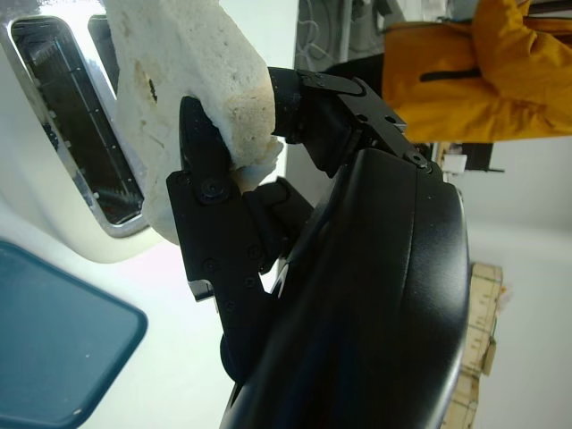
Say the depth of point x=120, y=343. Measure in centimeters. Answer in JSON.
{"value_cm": 37.5}

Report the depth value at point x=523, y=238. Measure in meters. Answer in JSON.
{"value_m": 3.110}

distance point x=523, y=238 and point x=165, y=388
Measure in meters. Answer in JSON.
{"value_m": 4.083}

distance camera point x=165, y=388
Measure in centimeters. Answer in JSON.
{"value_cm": 45.1}

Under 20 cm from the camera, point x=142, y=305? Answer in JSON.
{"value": false}

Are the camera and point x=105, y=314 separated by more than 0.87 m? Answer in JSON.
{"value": false}

